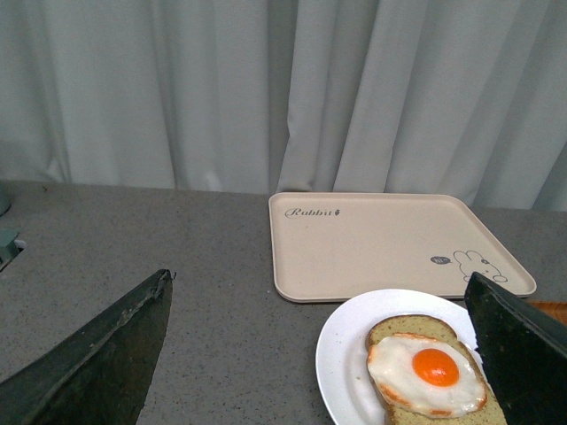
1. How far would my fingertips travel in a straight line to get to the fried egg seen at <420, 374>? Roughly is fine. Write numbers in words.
two hundred eighty-eight millimetres
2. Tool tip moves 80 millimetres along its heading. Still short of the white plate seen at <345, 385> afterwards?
yep
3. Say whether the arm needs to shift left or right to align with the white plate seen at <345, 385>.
right
